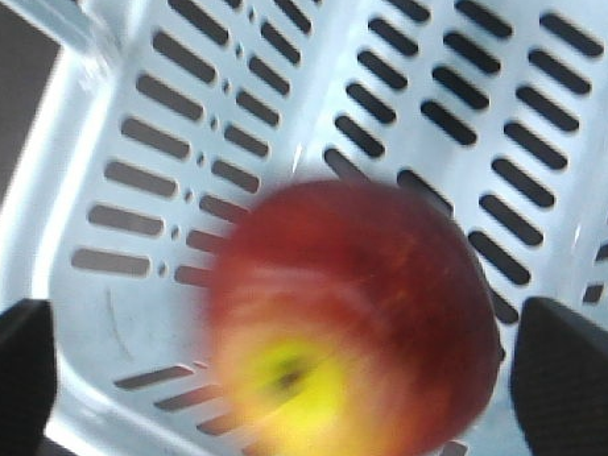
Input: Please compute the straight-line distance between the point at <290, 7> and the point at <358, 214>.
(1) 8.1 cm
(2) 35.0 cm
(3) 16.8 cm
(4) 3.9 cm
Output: 3
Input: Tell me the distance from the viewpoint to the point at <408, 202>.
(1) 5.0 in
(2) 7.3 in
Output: 2
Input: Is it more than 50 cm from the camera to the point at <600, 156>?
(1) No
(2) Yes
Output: 1
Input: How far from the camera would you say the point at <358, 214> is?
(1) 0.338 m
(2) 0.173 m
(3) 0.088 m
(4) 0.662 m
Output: 2
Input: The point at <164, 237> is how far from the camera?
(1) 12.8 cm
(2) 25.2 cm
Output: 2
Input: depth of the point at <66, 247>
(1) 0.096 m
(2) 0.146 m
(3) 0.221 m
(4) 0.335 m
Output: 3
